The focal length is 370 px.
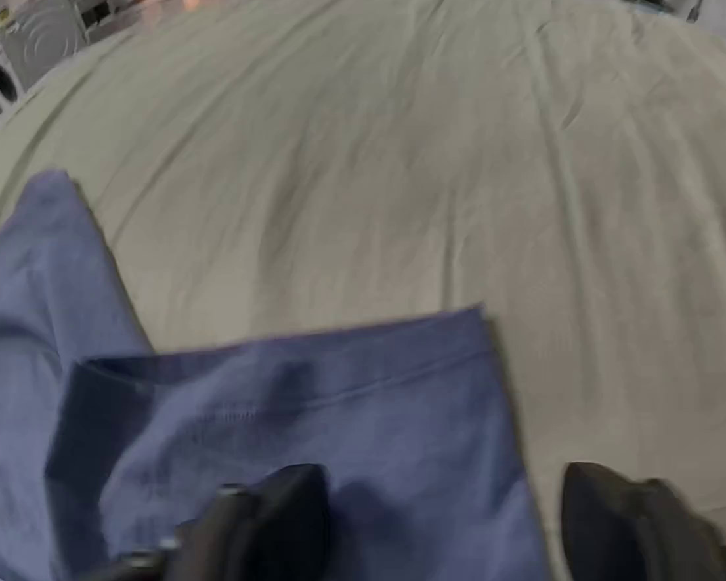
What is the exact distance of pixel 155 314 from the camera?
6.51 inches

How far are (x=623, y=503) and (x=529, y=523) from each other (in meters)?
0.041

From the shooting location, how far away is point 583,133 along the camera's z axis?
0.197 meters

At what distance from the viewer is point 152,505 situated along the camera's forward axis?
0.116 m

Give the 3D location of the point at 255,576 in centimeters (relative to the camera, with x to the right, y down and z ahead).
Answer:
(-2.6, 5.7, 6.1)

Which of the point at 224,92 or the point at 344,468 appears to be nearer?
the point at 344,468

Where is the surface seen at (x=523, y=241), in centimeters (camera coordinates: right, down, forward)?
(7.2, -2.3, 15.7)

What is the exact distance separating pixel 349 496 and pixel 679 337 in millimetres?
148

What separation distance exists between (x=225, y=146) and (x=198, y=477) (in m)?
0.200

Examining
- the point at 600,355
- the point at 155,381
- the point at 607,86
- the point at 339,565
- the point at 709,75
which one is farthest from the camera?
the point at 709,75

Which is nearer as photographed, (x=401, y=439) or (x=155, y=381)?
(x=401, y=439)

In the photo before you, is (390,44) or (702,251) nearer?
(702,251)

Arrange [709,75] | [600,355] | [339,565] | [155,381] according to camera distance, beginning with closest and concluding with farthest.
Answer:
[339,565], [600,355], [155,381], [709,75]

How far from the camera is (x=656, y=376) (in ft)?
0.368

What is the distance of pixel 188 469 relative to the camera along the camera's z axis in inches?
4.79

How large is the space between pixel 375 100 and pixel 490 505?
247 millimetres

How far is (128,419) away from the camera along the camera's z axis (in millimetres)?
135

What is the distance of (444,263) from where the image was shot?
0.156m

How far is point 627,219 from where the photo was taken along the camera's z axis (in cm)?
15.5

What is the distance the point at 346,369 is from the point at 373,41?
32.0 centimetres

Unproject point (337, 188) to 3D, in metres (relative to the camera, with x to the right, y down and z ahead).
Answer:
(-0.014, -0.053, 0.192)

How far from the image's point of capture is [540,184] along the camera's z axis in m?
0.175

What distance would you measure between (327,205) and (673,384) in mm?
178
